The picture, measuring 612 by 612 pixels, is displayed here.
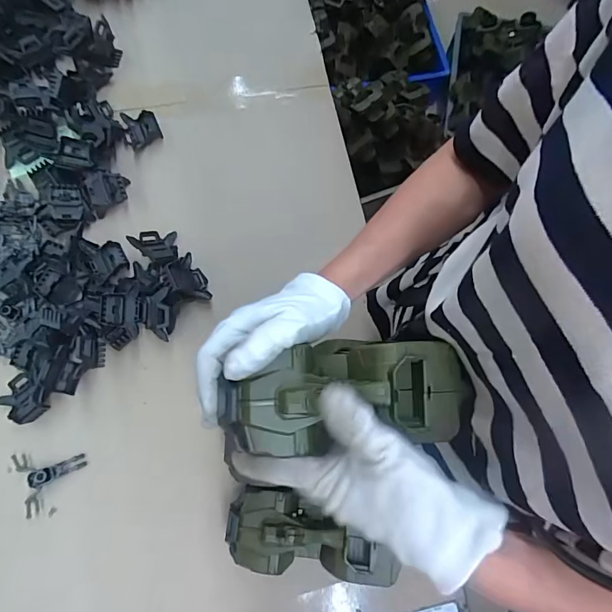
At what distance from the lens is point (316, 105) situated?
2.164ft

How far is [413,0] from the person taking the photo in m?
1.350

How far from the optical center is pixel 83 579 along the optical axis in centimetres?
48.2

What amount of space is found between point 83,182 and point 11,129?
143 millimetres

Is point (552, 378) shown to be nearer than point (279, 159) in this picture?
Yes

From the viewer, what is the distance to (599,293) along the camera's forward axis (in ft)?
0.611

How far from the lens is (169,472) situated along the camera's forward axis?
0.595 metres

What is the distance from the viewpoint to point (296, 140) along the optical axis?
661 millimetres

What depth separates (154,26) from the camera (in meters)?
0.747

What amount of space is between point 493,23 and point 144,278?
1.383m

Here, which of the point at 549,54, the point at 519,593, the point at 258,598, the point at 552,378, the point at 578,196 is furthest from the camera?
the point at 258,598

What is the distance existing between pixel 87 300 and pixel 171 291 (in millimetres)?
128

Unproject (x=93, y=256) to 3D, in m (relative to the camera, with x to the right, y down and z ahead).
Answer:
(-0.284, -0.065, 0.549)

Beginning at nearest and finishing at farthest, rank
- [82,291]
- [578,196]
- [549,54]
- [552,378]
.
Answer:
1. [578,196]
2. [552,378]
3. [549,54]
4. [82,291]

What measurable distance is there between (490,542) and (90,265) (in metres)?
0.536

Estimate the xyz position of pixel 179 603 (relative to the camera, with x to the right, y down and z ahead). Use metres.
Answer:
(-0.151, 0.352, 0.472)

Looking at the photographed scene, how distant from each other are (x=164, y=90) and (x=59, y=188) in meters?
0.220

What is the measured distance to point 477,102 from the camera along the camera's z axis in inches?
48.91

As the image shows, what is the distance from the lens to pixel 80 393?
584 millimetres

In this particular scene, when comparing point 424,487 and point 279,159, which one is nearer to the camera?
point 424,487

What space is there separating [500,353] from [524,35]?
4.724ft

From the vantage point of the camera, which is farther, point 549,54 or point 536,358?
point 549,54

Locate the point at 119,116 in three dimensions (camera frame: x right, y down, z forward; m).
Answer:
(-0.281, -0.283, 0.628)
